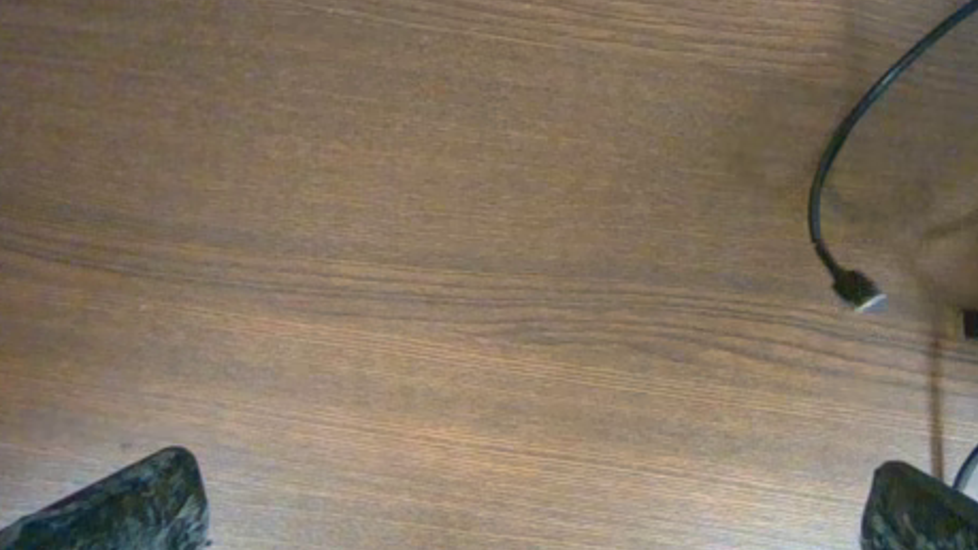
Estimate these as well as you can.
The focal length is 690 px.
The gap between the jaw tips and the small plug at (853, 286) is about 13.4 inches.
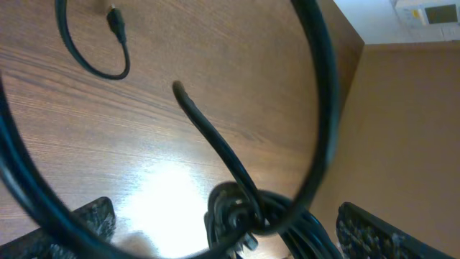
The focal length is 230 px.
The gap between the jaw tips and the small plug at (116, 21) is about 12.9 inches.
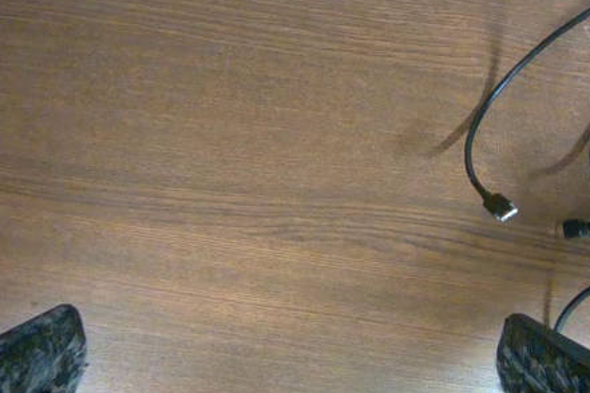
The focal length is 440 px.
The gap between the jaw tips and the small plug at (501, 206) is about 13.2 inches.
